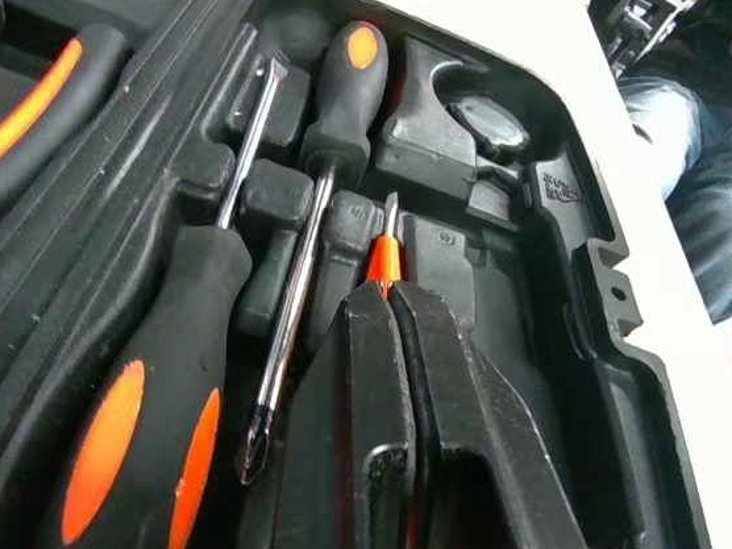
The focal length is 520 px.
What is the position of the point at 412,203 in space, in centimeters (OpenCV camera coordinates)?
(1.4, -2.2, 16.4)

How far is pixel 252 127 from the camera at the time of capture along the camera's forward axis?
14.4cm

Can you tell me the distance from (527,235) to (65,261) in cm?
13.1

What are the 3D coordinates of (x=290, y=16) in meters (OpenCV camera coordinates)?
(-0.027, -0.092, 0.183)

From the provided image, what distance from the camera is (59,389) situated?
0.265 feet

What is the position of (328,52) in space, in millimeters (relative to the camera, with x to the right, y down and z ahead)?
(-13, -76, 177)

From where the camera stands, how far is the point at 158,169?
0.116 m

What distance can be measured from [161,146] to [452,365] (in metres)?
0.089

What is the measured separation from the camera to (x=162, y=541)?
0.233ft

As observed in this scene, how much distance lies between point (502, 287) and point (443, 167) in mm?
41

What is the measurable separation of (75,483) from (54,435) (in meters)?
0.011

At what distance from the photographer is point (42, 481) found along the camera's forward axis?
76mm

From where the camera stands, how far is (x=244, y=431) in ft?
0.320

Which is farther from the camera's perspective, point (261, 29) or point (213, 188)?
point (261, 29)

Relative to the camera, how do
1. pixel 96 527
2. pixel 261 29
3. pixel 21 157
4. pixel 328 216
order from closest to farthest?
pixel 96 527 → pixel 21 157 → pixel 328 216 → pixel 261 29

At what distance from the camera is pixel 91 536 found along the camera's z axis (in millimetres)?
68

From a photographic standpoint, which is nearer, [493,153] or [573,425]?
[573,425]

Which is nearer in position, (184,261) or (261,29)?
(184,261)

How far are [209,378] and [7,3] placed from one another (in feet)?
0.411

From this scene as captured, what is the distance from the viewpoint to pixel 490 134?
0.188m

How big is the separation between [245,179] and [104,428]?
72 millimetres

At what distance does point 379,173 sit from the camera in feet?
0.513

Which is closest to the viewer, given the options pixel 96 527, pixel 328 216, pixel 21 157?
pixel 96 527
